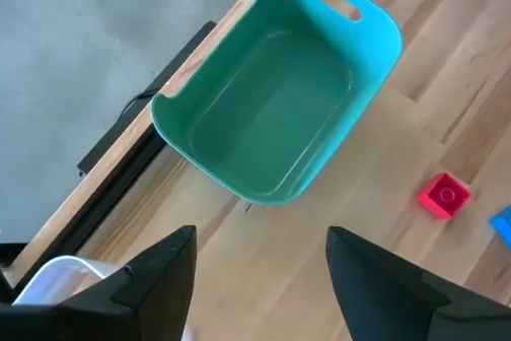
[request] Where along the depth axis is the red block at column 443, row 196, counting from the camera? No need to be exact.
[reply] 31 centimetres
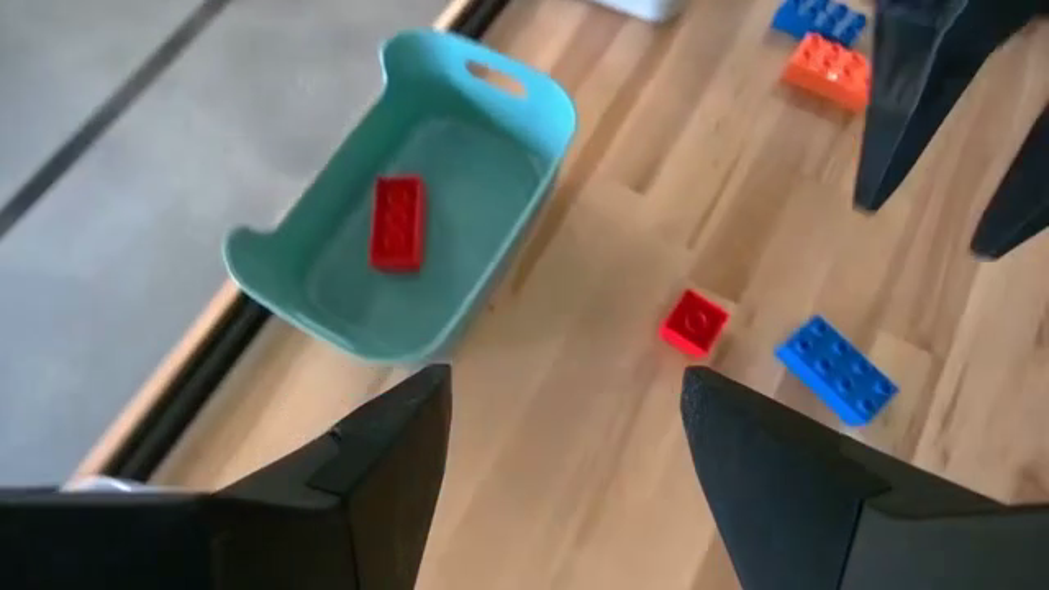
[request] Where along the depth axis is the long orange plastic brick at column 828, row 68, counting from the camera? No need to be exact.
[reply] 39 centimetres
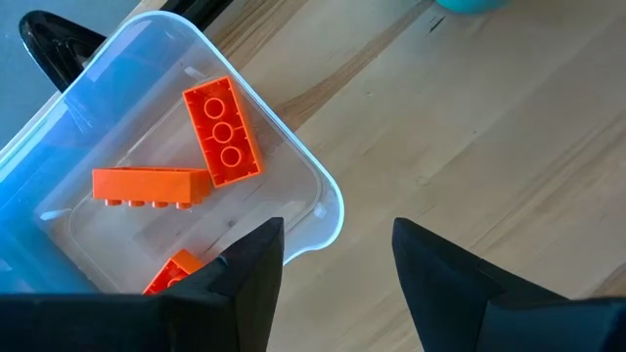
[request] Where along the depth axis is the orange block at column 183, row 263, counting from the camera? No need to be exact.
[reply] 22 centimetres
